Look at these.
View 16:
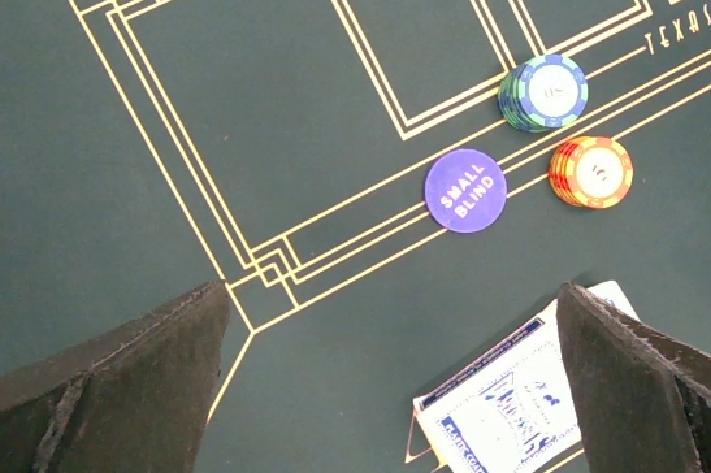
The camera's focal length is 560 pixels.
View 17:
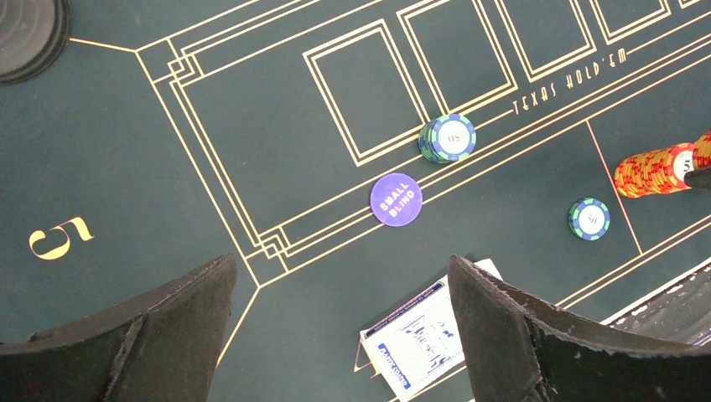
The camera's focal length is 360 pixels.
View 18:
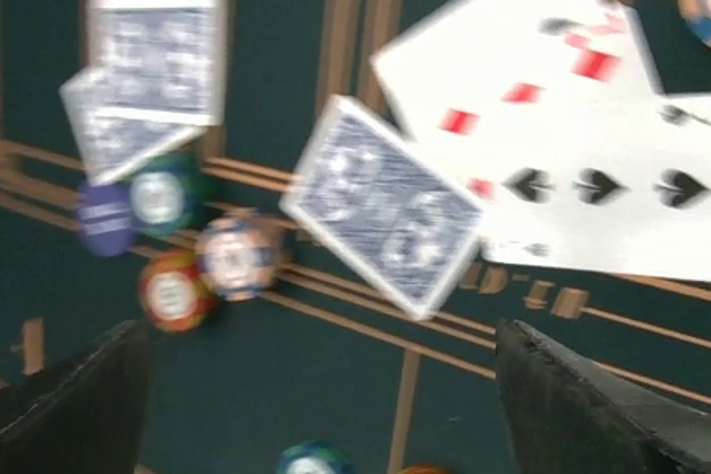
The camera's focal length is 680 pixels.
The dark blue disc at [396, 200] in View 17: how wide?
I'd say 1.9 inches.
